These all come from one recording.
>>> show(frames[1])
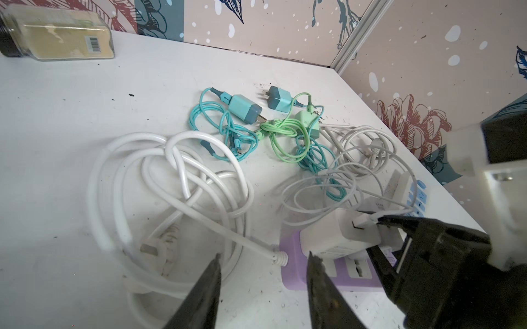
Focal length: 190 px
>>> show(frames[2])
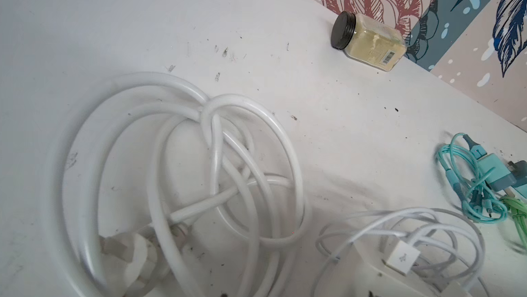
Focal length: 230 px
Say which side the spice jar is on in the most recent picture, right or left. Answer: right
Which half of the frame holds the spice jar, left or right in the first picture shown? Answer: left
